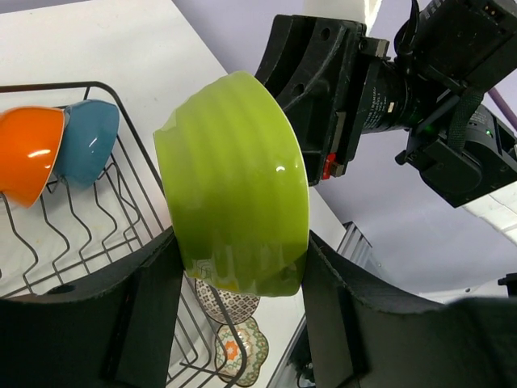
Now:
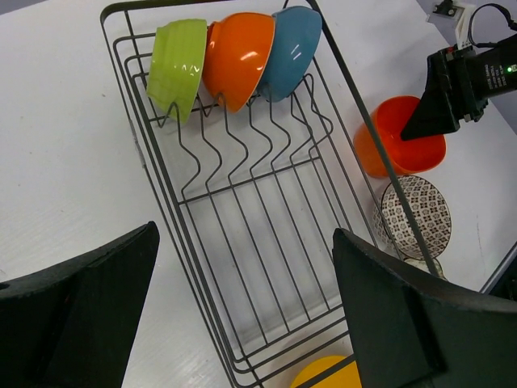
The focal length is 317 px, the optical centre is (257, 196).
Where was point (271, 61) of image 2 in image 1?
[66, 156]
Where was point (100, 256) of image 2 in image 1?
on the gripper
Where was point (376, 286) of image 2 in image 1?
on the gripper
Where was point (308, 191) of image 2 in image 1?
hidden
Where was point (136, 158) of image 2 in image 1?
out of view
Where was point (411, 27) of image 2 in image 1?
hidden
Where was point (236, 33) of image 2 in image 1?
[17, 130]
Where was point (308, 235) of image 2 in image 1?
hidden
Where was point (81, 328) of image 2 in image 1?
on the gripper
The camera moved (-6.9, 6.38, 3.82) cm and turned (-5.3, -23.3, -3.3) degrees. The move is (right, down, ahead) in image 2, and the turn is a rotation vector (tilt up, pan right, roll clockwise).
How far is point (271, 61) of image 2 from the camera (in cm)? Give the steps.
Match in image 1: (66, 156)
Lens distortion: small
Without the rotation = (66, 156) rotated by (5.3, 23.3, 3.3) degrees = (215, 127)
Disparity in y = 127 − 61 = 66 px
Pixels from centre = 127 − 196 = -69 px
Depth = (focal length × move down − pixels from centre × move ahead) / disparity = (317 × 6.38 − (-69) × 3.82) / 66 = (2022.46 − (-263.58)) / 66 = 2286.04 / 66 = 34.6 cm
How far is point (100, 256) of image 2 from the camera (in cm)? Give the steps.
Match in image 1: it moves with the camera, so can't triangulate
Estimated depth ≈ 10.2 cm
